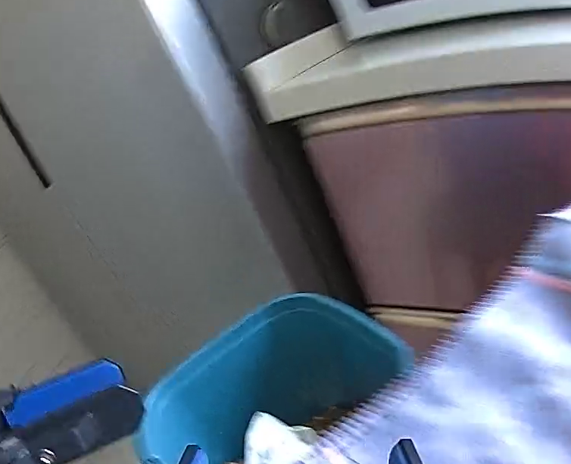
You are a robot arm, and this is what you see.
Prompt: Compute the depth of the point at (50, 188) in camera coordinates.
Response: roughly 0.863 m

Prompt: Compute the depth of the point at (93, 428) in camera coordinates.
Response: roughly 0.141 m

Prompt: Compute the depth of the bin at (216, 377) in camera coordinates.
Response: roughly 0.413 m

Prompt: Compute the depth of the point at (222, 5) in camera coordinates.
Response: roughly 0.585 m

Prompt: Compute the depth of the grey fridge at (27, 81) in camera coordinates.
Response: roughly 0.689 m

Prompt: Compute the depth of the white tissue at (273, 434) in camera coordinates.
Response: roughly 0.339 m

